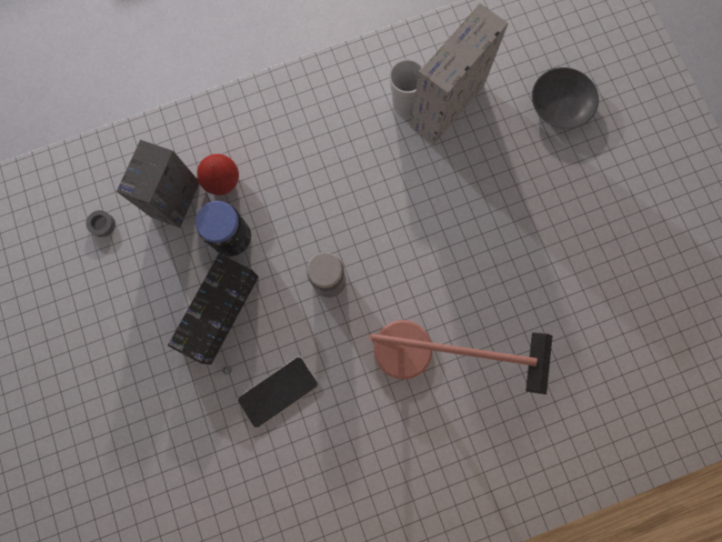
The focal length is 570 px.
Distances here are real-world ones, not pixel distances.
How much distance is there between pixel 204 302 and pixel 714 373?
3.161ft

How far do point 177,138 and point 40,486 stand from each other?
0.719 m

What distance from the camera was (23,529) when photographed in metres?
1.033

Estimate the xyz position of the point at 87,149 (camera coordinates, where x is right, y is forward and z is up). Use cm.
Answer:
(-56.7, 117.3, 25.2)

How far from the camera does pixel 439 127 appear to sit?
1.092 m

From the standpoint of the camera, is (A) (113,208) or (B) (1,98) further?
(B) (1,98)

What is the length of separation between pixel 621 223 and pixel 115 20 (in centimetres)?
204.5

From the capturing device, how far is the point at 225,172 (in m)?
1.086

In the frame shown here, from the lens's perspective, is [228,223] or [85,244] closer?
[228,223]

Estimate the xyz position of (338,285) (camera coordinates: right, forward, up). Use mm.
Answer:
(-40, 1015, -25)

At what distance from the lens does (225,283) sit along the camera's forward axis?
104.4 cm

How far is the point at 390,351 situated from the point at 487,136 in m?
0.484

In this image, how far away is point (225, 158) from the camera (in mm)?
1098

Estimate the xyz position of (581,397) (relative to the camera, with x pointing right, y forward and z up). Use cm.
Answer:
(41.4, 106.3, -23.8)

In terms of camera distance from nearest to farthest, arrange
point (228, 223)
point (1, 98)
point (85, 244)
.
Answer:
point (228, 223) → point (85, 244) → point (1, 98)

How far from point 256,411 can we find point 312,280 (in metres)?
0.279

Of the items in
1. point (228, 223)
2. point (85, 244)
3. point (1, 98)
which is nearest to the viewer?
point (228, 223)

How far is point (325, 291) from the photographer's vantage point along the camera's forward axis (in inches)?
40.33

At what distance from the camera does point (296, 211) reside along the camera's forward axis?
3.744ft

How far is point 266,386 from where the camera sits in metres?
1.068

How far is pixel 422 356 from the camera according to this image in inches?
41.92

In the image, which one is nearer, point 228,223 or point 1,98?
point 228,223

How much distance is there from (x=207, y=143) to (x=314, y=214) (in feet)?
0.889
